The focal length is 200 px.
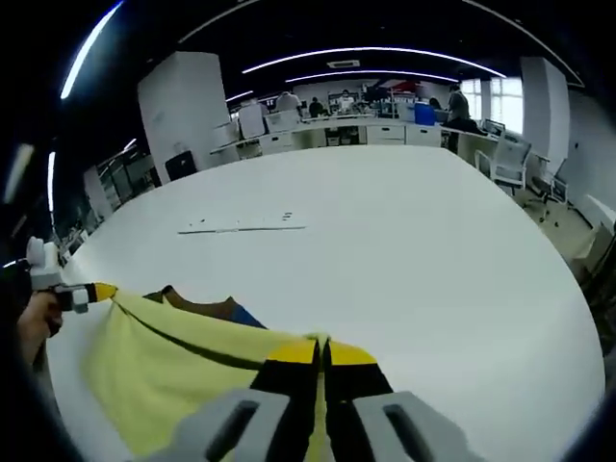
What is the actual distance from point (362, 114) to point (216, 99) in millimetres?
3918

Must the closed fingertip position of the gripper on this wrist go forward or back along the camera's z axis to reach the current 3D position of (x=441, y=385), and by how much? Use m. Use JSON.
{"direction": "back", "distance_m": 0.024}

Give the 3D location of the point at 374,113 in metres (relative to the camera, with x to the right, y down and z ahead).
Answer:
(1.547, -3.600, 4.473)

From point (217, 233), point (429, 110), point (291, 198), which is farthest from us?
point (429, 110)

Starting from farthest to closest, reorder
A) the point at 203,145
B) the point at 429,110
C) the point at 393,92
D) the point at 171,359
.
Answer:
the point at 393,92, the point at 203,145, the point at 429,110, the point at 171,359

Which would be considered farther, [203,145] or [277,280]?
[203,145]

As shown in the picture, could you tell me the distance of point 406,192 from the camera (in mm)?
352

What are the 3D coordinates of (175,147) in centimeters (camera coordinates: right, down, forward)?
(-189.4, -131.5, 198.0)

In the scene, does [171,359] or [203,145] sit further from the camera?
[203,145]

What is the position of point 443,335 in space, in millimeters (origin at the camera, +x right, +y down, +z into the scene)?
(107, 76, 137)

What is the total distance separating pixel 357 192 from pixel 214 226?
0.284 meters

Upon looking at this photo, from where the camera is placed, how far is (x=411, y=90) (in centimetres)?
405.6

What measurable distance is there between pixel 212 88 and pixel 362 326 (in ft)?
11.904

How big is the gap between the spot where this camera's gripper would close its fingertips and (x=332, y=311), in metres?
0.053

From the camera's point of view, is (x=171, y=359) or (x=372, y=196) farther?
(x=372, y=196)

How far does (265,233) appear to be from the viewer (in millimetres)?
307

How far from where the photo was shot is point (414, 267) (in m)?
0.206

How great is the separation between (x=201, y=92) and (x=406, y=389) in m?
3.500

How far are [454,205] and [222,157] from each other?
9.452ft

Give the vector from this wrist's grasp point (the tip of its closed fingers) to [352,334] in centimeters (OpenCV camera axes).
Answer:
(1.8, 1.9, 3.0)

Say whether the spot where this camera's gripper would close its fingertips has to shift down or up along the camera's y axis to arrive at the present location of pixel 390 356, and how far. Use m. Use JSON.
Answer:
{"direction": "down", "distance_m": 0.031}

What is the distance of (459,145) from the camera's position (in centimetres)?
234.8

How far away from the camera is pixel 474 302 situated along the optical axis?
5.97 inches

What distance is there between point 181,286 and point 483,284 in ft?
1.241

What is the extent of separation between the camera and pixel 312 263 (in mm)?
238

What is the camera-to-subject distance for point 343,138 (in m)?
4.225

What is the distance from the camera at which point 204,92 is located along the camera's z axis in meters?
2.022
